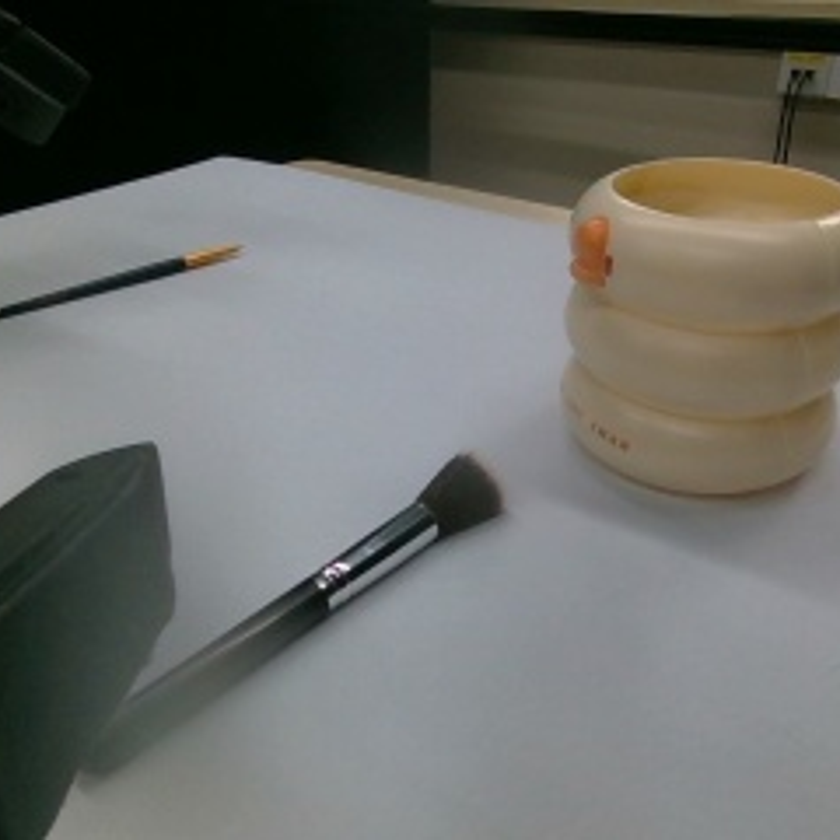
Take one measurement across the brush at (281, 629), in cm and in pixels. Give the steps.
Real span ≈ 14.2 cm
Opposite edges: (90, 771), (489, 476)
Apparent span = sqrt((489 - 90)^2 + (771 - 476)^2) = 496 px
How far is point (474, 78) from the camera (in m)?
1.725
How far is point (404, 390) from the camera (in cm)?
34.1
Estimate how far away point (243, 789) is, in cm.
18.2
